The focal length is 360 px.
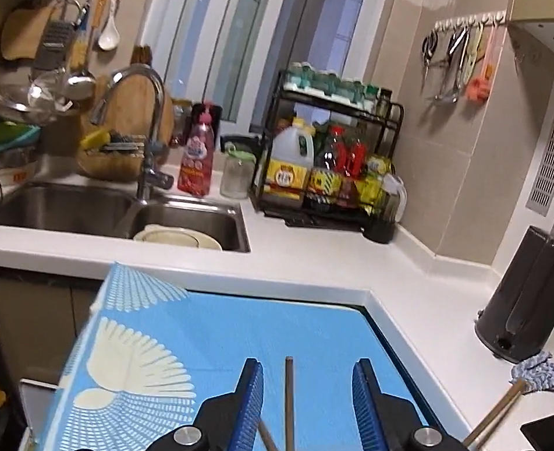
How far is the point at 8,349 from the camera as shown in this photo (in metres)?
0.617

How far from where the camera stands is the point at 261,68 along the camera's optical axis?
1.169m

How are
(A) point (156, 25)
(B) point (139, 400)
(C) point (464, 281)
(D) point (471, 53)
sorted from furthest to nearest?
(A) point (156, 25), (C) point (464, 281), (D) point (471, 53), (B) point (139, 400)

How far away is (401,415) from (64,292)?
69.3 cm

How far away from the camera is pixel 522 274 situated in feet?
1.725

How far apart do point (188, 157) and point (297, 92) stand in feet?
1.226

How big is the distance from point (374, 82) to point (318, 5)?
0.356 m

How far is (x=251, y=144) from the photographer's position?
1.178m

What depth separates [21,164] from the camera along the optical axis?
880 millimetres

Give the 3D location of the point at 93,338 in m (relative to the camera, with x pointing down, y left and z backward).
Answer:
(0.149, 0.263, -0.442)

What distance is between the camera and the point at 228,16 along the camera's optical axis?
109.8 cm

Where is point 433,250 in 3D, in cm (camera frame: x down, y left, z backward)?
(5.6, -40.3, -86.5)

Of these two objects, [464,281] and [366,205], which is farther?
[366,205]

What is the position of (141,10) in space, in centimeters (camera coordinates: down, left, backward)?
(-70.6, 44.3, -94.7)

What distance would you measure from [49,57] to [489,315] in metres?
1.411

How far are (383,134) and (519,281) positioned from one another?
0.761m

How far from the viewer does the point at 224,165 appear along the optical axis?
111.8cm

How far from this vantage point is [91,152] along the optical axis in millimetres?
972

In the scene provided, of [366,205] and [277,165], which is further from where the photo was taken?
[366,205]

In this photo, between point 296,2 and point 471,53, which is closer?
point 471,53

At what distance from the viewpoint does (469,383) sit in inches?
18.34

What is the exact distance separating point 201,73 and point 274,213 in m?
0.580

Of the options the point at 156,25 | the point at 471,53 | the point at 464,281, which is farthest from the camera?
the point at 156,25
